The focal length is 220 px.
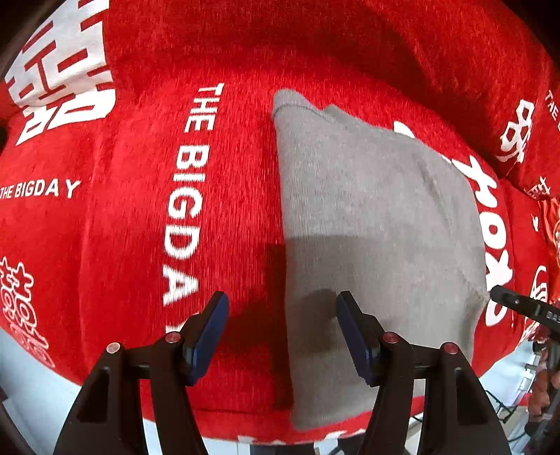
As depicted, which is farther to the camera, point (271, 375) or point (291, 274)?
point (271, 375)

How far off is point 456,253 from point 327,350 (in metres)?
0.156

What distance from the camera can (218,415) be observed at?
15.8cm

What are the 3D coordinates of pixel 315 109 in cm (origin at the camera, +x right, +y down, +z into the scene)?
(3.2, -12.3, 17.8)

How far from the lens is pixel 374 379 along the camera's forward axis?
6.2cm

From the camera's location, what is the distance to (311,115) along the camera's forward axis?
0.550 ft

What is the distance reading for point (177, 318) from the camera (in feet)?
0.531

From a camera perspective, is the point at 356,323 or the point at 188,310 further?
the point at 188,310

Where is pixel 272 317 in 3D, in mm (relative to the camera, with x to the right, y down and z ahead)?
(-7, 66, 173)

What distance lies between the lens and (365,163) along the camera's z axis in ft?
0.532

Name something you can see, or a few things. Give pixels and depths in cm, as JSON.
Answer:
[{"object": "small grey knit garment", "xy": [368, 224], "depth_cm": 14.4}, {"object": "red plush blanket", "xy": [116, 228], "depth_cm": 17.4}]

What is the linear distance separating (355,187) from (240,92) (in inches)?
7.52

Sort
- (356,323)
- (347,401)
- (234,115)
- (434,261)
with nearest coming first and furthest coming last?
(356,323) < (347,401) < (434,261) < (234,115)

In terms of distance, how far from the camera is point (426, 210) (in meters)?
0.162

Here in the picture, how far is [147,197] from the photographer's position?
0.592ft

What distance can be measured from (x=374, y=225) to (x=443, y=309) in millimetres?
111

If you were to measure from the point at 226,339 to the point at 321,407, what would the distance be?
9.7cm

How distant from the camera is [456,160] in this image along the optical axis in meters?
0.253
